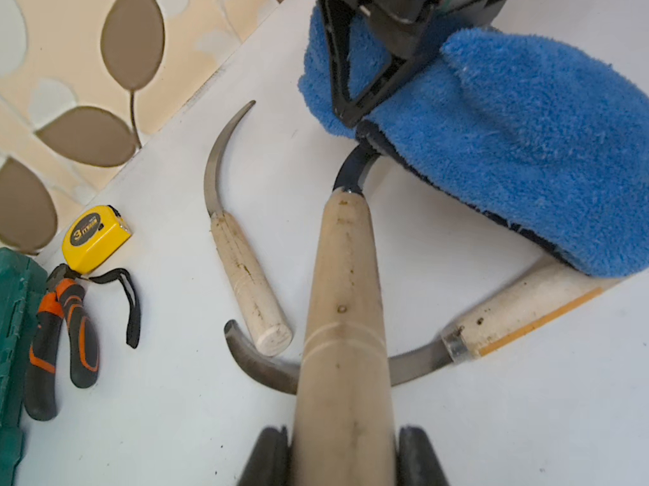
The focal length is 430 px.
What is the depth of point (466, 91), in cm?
18.5
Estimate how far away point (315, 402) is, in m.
0.09
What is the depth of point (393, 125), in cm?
22.8
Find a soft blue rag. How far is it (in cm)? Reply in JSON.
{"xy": [517, 123], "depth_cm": 17.3}
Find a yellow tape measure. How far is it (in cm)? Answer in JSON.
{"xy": [100, 232], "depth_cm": 39.5}
